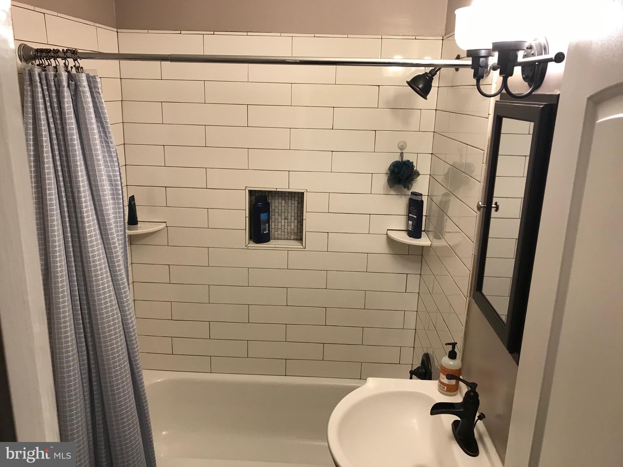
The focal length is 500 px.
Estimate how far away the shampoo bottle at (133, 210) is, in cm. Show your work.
Edge pixels: (132, 195), (132, 230)
True size ≈ 17.0 cm
Size in the image = 230 - 195 = 35 px
Distance from the camera = focal length · true size / size in the image = 500 · 17.0 / 35 = 242.9 cm
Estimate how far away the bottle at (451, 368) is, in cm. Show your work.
Edge pixels: (453, 342), (447, 395)
True size ≈ 18.2 cm
Size in the image = √((453 - 447)² + (395 - 342)²) = 53 px
Distance from the camera = focal length · true size / size in the image = 500 · 18.2 / 53 = 171.7 cm
